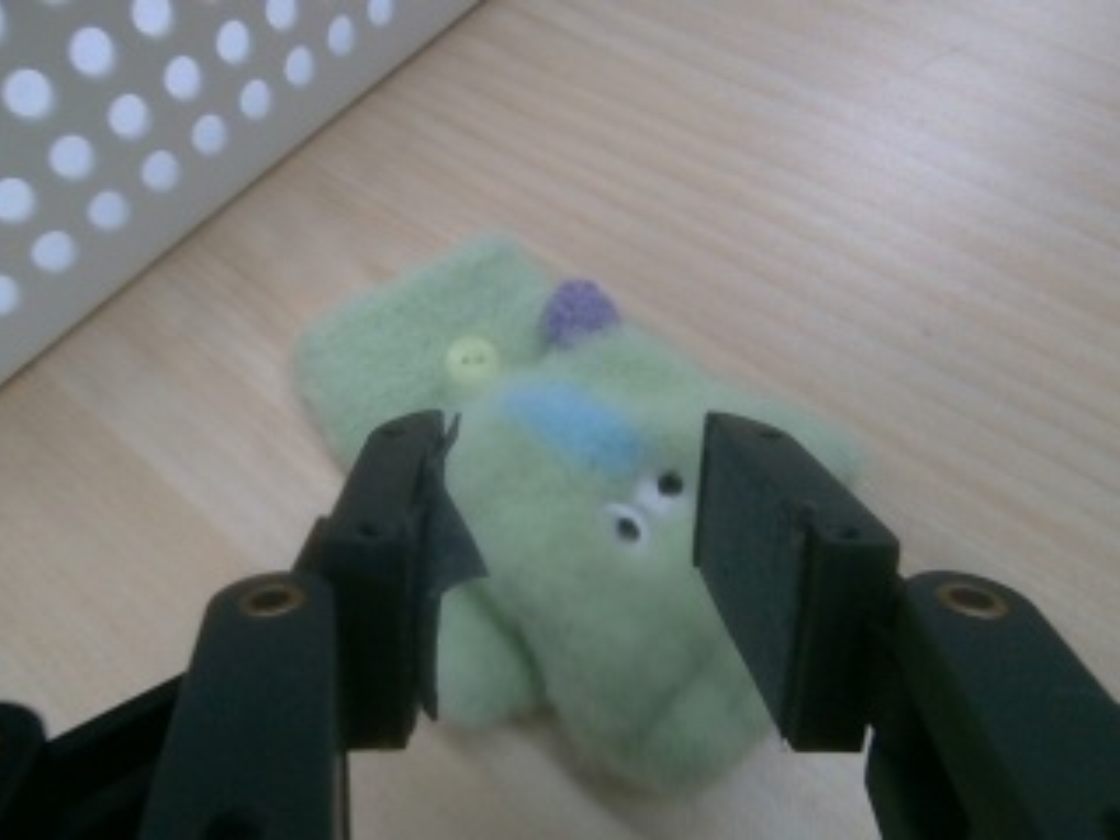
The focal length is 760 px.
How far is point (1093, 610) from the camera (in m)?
0.141
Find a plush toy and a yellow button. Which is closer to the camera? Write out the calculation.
Plush toy: pixel (582, 635), depth ≈ 11.9 cm
Yellow button: pixel (470, 355), depth ≈ 15.9 cm
Depths: 11.9 < 15.9
Answer: plush toy
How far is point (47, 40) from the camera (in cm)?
13.9
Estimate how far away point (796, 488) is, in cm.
7.9
